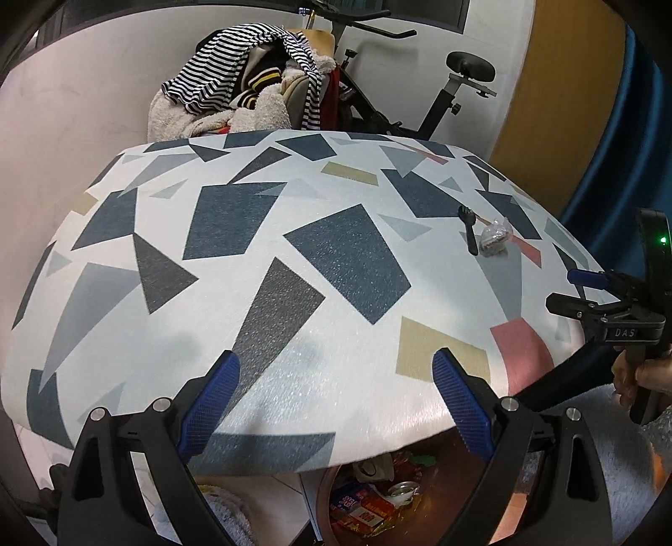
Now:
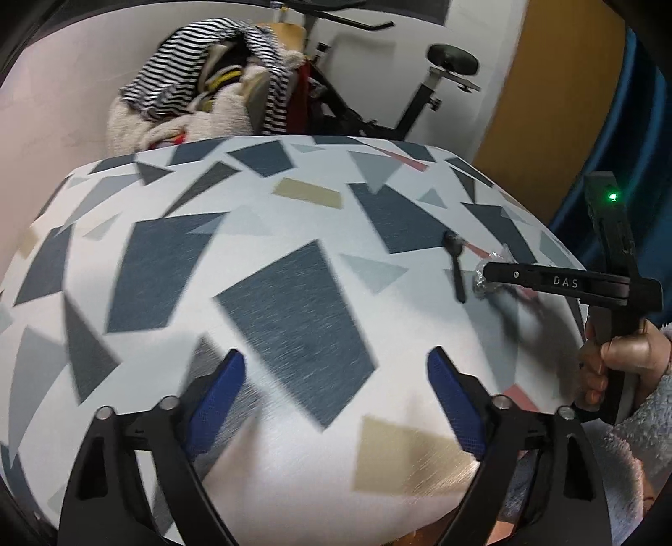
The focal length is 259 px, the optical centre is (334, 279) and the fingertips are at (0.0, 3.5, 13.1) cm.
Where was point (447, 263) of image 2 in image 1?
[462, 228]
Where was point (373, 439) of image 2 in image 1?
[411, 335]
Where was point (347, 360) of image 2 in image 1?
[388, 280]
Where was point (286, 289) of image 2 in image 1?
[339, 233]
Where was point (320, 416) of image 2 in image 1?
[368, 315]
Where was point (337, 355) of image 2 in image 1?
[381, 276]
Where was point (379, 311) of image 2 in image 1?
[410, 252]
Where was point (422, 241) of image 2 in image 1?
[442, 212]
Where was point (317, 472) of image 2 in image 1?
[367, 356]
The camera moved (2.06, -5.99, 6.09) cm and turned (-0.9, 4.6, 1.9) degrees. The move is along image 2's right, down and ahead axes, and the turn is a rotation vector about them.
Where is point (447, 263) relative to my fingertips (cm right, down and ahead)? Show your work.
Match in image 1: (462, 228)
Lens distortion: too large to triangulate
Estimated depth ≈ 25.6 cm
Right of the camera ≈ 12.0 cm
Down from the camera ≈ -1.6 cm
From the fingertips = (right, down, depth) - fingertips = (12.0, -1.6, 25.6) - (0.0, 3.5, 13.1) = (12.0, -5.1, 12.5) cm
Would closing now pinch that exact spot? no
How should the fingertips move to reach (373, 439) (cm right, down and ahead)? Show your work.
Match in image 1: (411, 335)
Lens distortion: too large to triangulate
Estimated depth ≈ 13.7 cm
Right of the camera ≈ 2.4 cm
Down from the camera ≈ 10.0 cm
From the fingertips = (right, down, depth) - fingertips = (2.4, 10.0, 13.7) - (0.0, 3.5, 13.1) = (2.4, 6.5, 0.6) cm
Would closing now pinch that exact spot? no
